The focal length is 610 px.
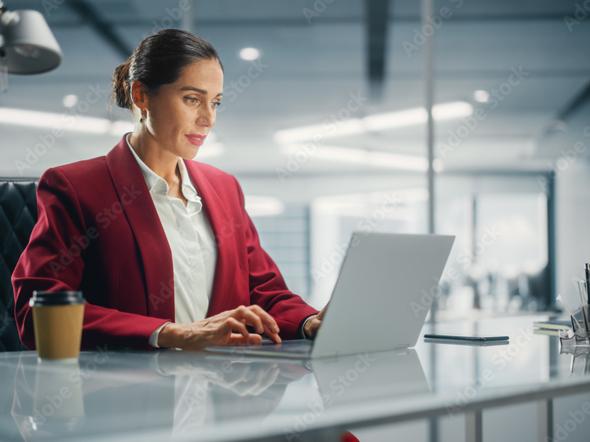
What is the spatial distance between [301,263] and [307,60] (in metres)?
1.18

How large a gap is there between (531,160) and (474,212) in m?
0.61

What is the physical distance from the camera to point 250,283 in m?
1.64

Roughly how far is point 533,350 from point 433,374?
0.37m

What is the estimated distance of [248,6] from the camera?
343cm

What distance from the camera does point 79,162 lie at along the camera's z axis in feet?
4.55

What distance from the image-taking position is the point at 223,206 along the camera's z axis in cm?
163

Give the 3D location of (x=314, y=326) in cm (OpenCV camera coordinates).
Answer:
(4, 22, 130)

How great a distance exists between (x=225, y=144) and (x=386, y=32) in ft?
3.75

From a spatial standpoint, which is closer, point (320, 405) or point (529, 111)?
point (320, 405)

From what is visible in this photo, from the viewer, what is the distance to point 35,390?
2.47 ft

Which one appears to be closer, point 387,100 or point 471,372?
point 471,372

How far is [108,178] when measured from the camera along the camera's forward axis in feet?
4.52

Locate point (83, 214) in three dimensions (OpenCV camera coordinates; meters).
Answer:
(-0.46, -0.01, 1.30)

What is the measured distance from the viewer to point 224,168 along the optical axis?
133 inches

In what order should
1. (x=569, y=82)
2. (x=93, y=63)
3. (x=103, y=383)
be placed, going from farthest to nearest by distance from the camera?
1. (x=569, y=82)
2. (x=93, y=63)
3. (x=103, y=383)

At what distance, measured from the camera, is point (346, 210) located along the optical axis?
135 inches

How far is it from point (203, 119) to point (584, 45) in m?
3.07

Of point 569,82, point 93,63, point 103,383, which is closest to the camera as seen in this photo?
point 103,383

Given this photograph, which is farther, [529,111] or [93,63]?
[529,111]

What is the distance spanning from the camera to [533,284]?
4188mm

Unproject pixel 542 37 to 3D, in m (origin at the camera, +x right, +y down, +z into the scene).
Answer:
(1.45, -1.08, 3.66)

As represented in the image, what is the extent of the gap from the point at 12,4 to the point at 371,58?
2012mm
